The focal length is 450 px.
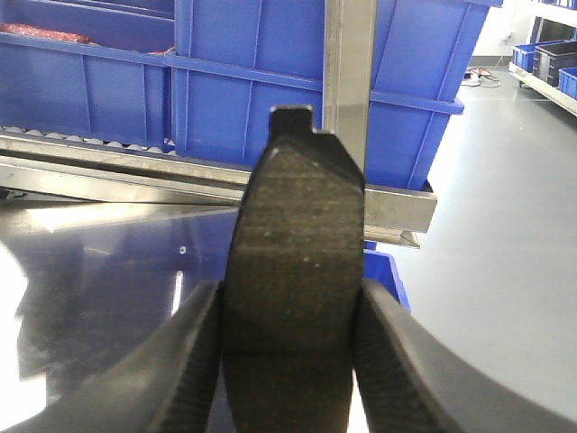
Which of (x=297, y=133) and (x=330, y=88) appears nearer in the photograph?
(x=297, y=133)

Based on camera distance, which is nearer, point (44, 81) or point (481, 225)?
point (44, 81)

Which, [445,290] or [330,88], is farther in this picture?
[445,290]

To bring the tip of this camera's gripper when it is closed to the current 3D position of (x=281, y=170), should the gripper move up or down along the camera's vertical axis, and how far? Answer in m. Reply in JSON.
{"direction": "up", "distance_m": 0.038}

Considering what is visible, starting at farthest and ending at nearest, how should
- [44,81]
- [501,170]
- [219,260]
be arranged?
1. [501,170]
2. [44,81]
3. [219,260]

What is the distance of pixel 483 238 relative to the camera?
6.786ft

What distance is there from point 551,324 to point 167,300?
60.86 inches

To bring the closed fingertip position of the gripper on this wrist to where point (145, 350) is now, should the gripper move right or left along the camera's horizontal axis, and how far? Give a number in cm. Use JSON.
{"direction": "left", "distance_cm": 2.8}

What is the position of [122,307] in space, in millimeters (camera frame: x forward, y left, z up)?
(504, 187, -117)

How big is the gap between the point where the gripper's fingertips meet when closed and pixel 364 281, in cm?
3.2

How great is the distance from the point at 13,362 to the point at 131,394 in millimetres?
457

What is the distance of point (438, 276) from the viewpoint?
5.983 feet

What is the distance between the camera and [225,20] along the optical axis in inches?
26.33

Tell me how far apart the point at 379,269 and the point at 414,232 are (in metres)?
0.509

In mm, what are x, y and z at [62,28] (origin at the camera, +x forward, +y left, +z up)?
(967, 486, 374)

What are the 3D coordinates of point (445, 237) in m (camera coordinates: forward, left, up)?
(2.075, -0.718, -0.161)

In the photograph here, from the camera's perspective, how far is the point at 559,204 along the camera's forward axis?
2.346 metres

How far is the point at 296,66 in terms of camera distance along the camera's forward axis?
69.5cm

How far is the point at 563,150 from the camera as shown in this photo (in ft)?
9.723

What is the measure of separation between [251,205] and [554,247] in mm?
2234

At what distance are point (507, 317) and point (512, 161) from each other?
58.95 inches

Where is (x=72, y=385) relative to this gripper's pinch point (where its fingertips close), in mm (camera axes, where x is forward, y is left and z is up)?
(293, 198, -137)

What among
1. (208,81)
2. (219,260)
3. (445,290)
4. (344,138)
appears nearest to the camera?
(219,260)

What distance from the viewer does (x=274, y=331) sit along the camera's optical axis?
0.372 feet

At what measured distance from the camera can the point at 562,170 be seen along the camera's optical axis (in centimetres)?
270.8

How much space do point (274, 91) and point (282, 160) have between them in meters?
0.620

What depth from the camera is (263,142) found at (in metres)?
0.730
